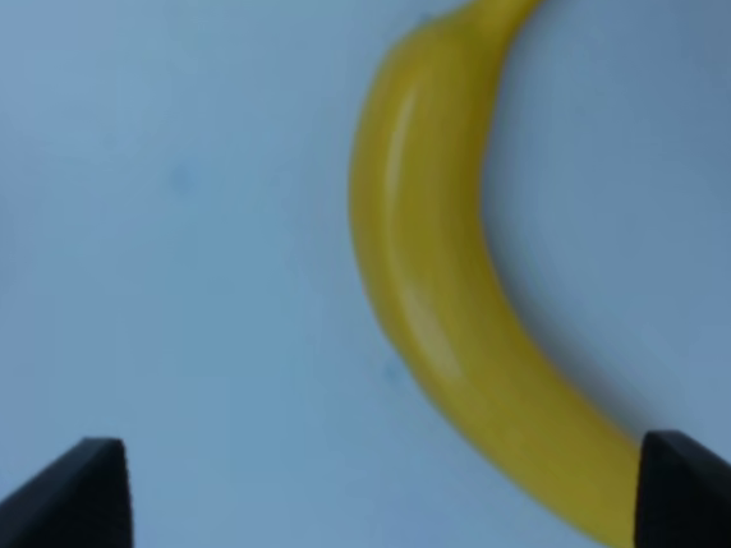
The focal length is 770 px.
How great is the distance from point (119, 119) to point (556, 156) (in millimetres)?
130

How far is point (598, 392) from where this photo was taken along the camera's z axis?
26.4cm

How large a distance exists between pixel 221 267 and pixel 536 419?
0.105 m

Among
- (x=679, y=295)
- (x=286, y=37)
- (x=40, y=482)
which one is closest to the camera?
(x=40, y=482)

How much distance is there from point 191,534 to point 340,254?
0.113 metres

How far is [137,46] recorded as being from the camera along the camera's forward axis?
21.6 centimetres

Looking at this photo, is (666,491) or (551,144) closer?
(666,491)

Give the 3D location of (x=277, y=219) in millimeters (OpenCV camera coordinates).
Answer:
(-27, -17, 235)

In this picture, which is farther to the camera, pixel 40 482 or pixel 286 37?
pixel 286 37

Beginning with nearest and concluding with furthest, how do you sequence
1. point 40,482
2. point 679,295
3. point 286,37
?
point 40,482
point 286,37
point 679,295

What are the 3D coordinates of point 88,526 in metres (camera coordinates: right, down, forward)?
(-0.037, 0.034, 0.103)

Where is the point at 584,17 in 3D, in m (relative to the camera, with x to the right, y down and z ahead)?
(0.063, -0.074, 0.224)

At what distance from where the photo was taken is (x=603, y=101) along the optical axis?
0.232m

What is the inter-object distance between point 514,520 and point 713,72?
0.163m

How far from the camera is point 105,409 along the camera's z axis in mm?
250

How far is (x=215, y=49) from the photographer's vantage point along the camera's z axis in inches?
8.59

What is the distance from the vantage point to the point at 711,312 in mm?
257

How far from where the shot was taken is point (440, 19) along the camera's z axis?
8.50 inches

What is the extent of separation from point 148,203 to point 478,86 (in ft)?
0.334

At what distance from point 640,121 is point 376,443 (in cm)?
13.4

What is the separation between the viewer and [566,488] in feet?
0.761

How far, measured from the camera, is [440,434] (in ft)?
0.866
